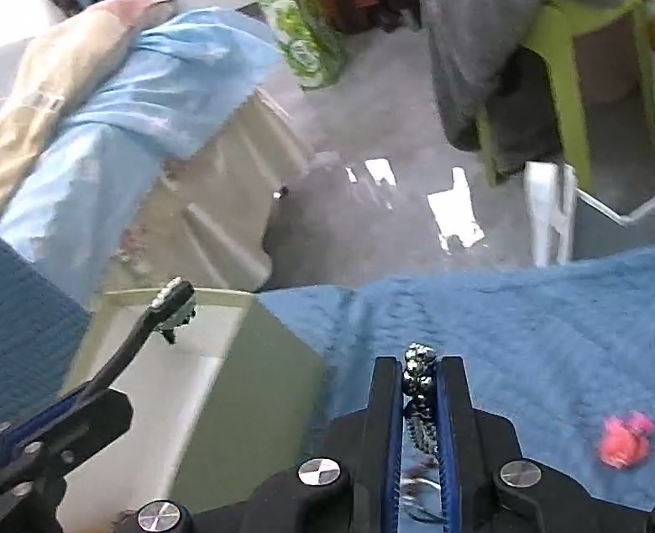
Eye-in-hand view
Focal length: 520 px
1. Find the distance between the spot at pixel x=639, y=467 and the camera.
0.269 m
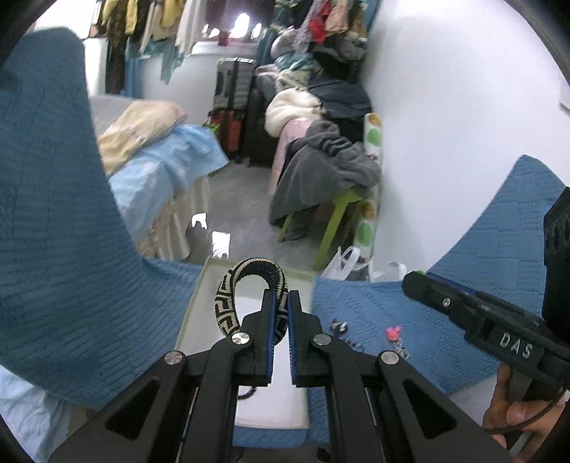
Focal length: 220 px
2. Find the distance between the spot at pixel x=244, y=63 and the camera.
1.155 m
